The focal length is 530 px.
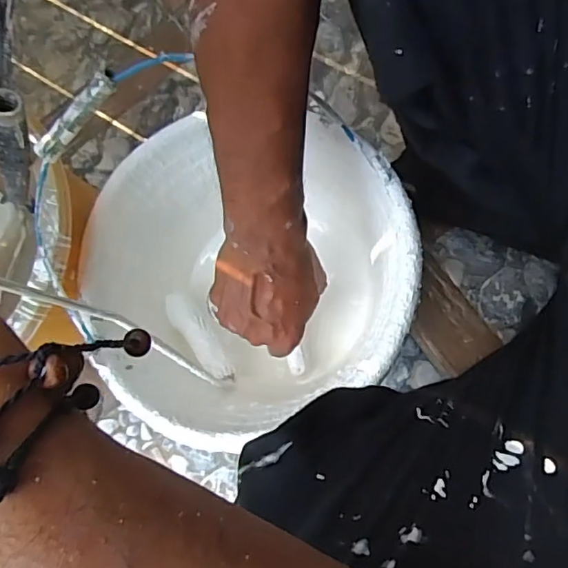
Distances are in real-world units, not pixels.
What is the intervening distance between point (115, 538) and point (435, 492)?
0.544 ft

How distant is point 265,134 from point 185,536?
241 millimetres

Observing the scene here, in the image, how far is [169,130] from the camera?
0.484 metres

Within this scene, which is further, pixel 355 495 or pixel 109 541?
pixel 355 495

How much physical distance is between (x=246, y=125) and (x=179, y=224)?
0.270m

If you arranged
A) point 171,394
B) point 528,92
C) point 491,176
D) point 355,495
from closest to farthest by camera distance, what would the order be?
point 355,495
point 528,92
point 491,176
point 171,394

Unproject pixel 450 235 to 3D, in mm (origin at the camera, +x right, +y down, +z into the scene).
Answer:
(192, -56, 614)

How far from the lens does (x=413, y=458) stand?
10.03 inches

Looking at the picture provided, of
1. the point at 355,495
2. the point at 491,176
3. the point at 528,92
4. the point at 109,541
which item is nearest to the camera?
the point at 109,541

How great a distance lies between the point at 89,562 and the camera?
110 mm

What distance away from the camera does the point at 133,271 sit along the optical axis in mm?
545

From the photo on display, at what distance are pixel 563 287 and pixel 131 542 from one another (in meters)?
0.286

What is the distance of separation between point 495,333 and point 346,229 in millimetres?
201

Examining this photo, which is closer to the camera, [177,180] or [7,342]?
[7,342]

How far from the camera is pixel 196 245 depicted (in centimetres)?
59.8

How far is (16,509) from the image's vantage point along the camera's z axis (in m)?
0.105

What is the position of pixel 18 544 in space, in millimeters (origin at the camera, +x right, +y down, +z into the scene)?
(-52, 51, 104)

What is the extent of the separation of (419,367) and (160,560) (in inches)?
20.27

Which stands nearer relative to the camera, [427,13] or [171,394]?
[427,13]

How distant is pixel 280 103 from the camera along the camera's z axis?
302 mm

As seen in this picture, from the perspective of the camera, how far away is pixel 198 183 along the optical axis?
54.7 centimetres

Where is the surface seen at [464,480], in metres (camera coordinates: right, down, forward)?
(0.082, 0.089, 0.241)

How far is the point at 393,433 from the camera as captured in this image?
0.269 metres
